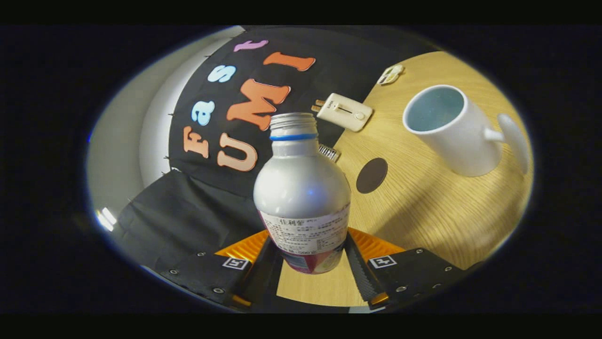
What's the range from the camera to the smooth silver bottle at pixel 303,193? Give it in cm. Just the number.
8.3
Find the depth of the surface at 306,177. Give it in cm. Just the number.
8.5
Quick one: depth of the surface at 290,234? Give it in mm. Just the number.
92
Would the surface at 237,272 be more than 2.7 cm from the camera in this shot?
Yes.
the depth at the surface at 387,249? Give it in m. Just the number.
0.090
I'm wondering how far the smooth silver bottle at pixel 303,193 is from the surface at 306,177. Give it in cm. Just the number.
1.1
